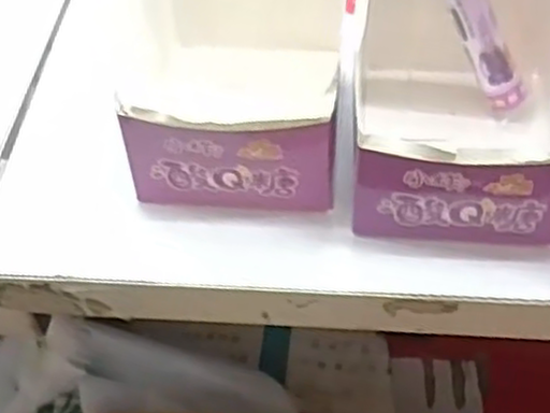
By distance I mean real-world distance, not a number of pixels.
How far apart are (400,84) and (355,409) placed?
32.8 centimetres

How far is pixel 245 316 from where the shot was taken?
1.046 feet

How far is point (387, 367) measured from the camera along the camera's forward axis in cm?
64.9

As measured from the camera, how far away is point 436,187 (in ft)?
0.950

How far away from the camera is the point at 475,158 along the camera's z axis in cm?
27.5

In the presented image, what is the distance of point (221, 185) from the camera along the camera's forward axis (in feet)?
1.054

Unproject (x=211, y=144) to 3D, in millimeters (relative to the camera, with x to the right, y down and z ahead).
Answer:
(-24, -22, 302)

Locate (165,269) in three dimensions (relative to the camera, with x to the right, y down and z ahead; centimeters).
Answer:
(-4.3, 2.5, 31.8)

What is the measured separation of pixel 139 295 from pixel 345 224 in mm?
88

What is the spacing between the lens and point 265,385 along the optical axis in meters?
0.599

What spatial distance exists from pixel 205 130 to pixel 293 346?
0.400 meters

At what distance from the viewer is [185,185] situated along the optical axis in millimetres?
326

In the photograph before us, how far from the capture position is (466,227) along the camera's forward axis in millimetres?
307

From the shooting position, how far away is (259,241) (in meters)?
0.322

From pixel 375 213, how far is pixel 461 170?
4.0 cm

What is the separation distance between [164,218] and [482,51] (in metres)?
0.149

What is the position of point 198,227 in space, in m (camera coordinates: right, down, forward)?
(-0.031, 0.009, 0.330)
